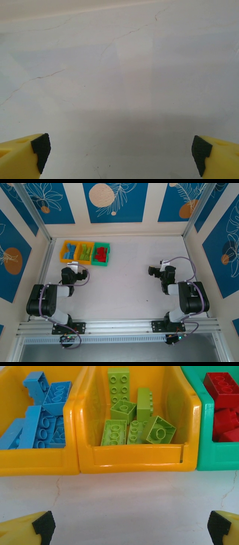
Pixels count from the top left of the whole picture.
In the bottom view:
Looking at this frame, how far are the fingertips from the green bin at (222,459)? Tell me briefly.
Looks like 116 millimetres.

